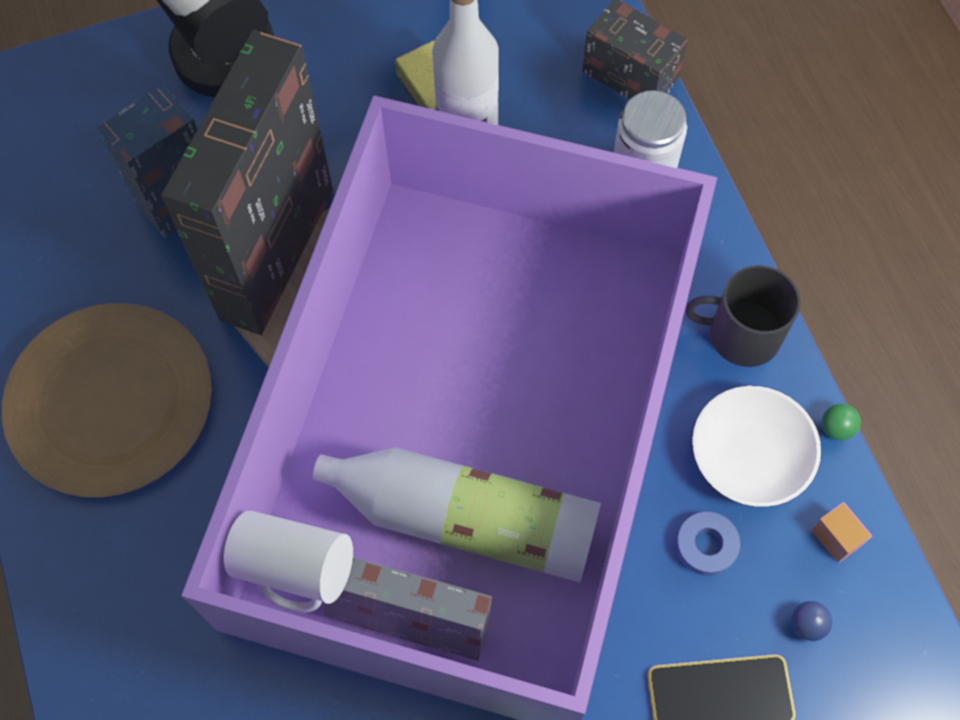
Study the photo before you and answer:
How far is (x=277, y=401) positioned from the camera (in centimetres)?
131.6

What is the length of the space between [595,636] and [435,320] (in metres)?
0.47

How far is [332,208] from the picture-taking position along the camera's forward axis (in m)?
1.37

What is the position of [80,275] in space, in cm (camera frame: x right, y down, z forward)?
(-49.0, -10.4, 153.4)

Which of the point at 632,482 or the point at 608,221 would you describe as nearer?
the point at 632,482

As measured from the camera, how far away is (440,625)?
127.7 centimetres

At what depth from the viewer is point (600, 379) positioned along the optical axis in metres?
1.47

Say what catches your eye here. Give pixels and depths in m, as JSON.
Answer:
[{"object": "jar", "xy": [652, 128], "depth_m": 1.479}, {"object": "mug", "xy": [755, 309], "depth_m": 1.506}]

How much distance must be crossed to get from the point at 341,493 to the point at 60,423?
341mm

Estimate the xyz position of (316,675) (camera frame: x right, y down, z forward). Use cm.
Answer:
(-17.5, 33.9, 134.1)

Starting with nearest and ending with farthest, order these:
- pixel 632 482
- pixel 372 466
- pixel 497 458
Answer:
1. pixel 632 482
2. pixel 372 466
3. pixel 497 458

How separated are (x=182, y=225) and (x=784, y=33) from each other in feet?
5.52

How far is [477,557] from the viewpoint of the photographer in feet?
4.55

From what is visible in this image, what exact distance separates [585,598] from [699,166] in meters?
0.58

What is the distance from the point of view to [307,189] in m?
1.48

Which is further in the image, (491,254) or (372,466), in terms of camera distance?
(491,254)

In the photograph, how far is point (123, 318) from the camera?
4.909 ft

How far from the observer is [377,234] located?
5.086ft
